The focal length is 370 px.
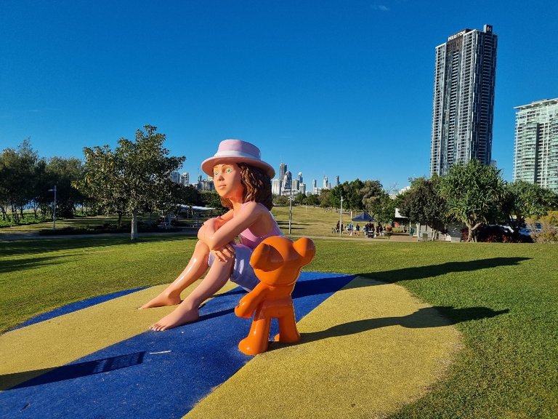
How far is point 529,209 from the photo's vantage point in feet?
79.0

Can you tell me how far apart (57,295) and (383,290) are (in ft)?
24.2

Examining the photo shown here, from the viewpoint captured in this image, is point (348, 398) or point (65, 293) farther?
point (65, 293)

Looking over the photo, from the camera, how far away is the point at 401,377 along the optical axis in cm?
408

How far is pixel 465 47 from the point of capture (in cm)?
7556

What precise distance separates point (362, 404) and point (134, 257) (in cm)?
1313

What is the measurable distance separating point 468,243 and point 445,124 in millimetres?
67649

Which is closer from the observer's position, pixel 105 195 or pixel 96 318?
pixel 96 318

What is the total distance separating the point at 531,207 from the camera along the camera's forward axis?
24078 millimetres

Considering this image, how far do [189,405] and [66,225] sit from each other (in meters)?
37.0

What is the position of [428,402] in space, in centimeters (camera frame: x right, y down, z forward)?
(141, 182, 353)

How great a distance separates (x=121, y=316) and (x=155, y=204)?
17466 millimetres

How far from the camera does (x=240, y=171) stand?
6129mm

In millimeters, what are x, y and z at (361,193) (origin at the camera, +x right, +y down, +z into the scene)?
(12235, -2426, 55375)

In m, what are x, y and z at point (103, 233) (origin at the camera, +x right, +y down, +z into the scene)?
(-13.71, 1.84, 29.16)

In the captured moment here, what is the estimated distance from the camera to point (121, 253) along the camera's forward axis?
53.4 feet

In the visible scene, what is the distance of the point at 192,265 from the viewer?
6.50 m

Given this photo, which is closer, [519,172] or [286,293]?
[286,293]

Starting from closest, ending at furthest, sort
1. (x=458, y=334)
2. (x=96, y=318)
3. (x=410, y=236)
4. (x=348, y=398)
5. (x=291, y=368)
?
(x=348, y=398), (x=291, y=368), (x=458, y=334), (x=96, y=318), (x=410, y=236)

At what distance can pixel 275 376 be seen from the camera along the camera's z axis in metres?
4.15

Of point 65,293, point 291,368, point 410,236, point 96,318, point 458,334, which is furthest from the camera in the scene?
point 410,236

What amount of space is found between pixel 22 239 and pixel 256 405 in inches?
1004

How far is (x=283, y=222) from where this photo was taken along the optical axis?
48.2 m
